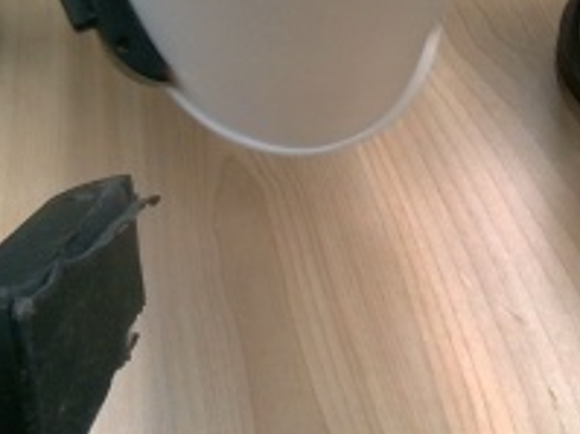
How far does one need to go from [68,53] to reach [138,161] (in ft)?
0.297

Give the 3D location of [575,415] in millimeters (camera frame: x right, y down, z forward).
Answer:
(85, 59, 188)

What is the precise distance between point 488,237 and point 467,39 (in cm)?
9.9

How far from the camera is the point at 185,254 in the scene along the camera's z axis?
24.8 centimetres

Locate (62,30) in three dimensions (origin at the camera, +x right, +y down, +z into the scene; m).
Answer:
(-0.120, -0.099, 0.337)

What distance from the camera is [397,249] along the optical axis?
0.229 m

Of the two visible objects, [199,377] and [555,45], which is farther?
[555,45]

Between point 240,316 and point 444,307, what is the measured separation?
2.82 inches

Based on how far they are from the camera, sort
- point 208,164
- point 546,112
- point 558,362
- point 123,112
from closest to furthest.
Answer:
point 558,362 < point 546,112 < point 208,164 < point 123,112

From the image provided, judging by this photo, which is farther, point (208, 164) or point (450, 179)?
point (208, 164)

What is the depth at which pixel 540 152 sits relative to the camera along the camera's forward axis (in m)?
0.234

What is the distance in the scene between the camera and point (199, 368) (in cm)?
22.3

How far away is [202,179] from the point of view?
265mm

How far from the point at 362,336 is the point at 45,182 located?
0.159 m

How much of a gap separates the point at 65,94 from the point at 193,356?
0.157m

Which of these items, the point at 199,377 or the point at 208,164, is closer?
the point at 199,377

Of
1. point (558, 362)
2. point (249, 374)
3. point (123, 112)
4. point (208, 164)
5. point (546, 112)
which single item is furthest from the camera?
point (123, 112)

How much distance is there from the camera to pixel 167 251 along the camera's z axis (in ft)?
0.822

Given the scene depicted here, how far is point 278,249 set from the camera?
0.787 feet

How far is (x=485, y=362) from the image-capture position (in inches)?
7.93

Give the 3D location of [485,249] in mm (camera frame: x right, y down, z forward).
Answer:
(69, 11, 221)

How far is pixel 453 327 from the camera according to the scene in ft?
0.687

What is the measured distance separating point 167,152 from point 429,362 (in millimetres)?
142
